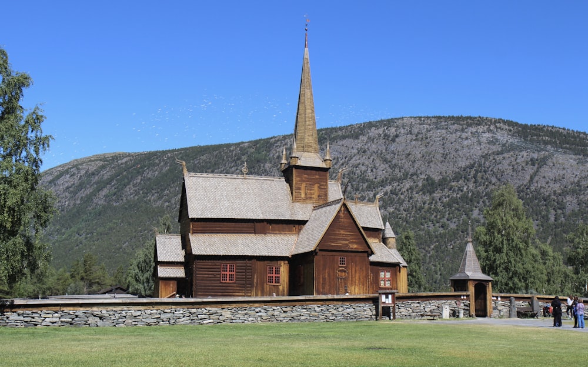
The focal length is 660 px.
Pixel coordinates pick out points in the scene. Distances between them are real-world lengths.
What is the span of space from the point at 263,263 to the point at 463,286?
14.2 metres

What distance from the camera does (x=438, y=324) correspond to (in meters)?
31.2

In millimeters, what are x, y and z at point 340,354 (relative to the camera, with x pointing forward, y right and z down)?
(18250, 1296, 4751)

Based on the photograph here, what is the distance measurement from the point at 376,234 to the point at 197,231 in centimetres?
1606

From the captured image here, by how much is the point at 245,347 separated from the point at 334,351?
9.34 feet

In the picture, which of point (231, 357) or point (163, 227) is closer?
point (231, 357)

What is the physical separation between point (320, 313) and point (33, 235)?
596 inches

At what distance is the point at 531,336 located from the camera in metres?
24.3

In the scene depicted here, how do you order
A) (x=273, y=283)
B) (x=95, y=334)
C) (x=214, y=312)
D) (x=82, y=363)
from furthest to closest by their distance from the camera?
(x=273, y=283), (x=214, y=312), (x=95, y=334), (x=82, y=363)

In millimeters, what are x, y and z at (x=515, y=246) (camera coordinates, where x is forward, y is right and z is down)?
(63281, 21279, 6019)

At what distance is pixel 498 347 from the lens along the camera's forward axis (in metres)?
20.5

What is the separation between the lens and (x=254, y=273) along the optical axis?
46.3 m

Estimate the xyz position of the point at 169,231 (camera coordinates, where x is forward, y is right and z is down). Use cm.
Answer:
(7688, -1452, 560)

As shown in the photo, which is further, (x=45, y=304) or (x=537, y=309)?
(x=537, y=309)

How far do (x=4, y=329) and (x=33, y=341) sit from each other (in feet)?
18.9

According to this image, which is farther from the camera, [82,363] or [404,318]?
[404,318]

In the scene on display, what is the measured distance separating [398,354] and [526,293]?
157ft

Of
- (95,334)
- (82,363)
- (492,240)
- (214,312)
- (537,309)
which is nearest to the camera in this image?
(82,363)

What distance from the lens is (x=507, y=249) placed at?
63.2 meters

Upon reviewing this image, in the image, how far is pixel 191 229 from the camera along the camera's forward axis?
1861 inches

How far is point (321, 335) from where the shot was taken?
24844 millimetres

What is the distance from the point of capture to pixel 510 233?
63.9 meters

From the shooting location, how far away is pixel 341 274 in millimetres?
44281
